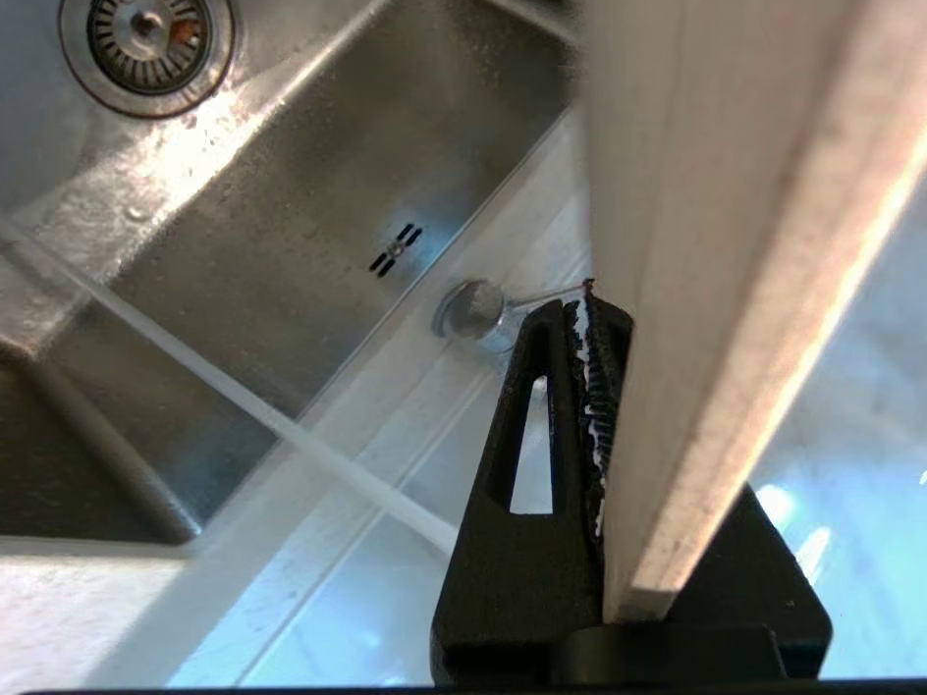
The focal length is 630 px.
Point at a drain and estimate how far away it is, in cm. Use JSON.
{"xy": [148, 35], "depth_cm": 42.5}
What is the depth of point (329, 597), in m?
0.510
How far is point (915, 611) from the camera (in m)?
0.470
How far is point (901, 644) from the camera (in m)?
0.463
